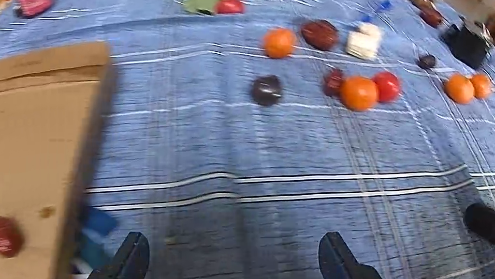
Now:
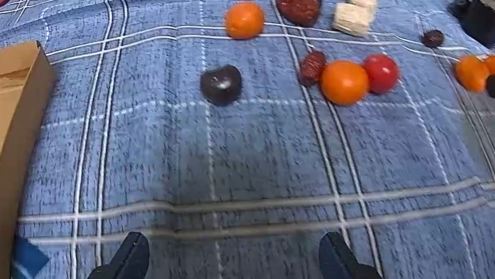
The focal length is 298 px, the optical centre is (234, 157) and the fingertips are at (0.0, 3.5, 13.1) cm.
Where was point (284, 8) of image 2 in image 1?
[308, 35]
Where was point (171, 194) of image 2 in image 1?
[232, 169]
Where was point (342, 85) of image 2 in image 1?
[358, 94]
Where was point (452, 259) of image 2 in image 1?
[450, 225]
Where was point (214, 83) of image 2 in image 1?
[261, 88]
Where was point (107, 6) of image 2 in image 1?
[156, 22]
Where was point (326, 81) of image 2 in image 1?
[345, 91]
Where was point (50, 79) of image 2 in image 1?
[112, 77]
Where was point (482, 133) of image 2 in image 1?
[468, 135]
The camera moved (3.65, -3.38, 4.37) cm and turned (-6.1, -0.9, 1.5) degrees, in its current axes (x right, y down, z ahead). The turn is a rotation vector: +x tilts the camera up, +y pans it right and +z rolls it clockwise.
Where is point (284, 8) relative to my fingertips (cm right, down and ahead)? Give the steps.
Same point in image 1: (308, 35)
Lens distortion: too large to triangulate
Depth by eye ≈ 23.6 cm
Right of the camera ≈ 4.4 cm
Down from the camera ≈ -13.0 cm
Offset = (right, down, depth) − fingertips = (4.4, -13.0, 23.6) − (0.0, 3.5, 13.1) = (4.4, -16.5, 10.5) cm
Between the fingers? no
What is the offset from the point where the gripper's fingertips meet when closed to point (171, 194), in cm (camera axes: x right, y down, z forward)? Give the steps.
Same point in image 1: (232, 169)
Lens distortion: small
With the camera's turn undone = (232, 169) rotated by (6.1, 0.9, -1.5) degrees = (237, 137)
Disparity in x = 237 − 171 = 66 px
Pixels from centre = 237 − 234 = 3 px
Depth = (focal length × move right − pixels from centre × move ahead) / disparity = (298 × 3.65 − 3 × 4.37) / 66 = (1087.7 − 13.11) / 66 = 1074.59 / 66 = 16.3 cm
Right of the camera = (x − centre x) × depth / focal length = (171 − 234) × 16.3 / 298 = -3.4 cm
Down from the camera = (y − centre y) × depth / focal length = (194 − 157) × 16.3 / 298 = 2.0 cm
Offset = (right, down, depth) − fingertips = (-3.4, 2.0, 16.3) − (0.0, 3.5, 13.1) = (-3.4, -1.5, 3.2) cm
Between the fingers? no
